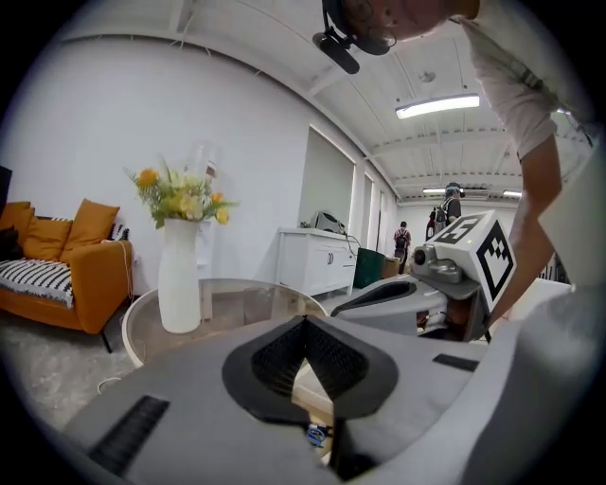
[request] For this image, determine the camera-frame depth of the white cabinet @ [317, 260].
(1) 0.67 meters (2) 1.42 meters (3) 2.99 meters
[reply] 2
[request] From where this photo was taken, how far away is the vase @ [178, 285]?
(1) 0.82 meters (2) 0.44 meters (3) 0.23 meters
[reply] 3
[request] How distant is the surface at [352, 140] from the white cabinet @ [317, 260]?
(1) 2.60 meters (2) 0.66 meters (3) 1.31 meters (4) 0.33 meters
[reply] 1
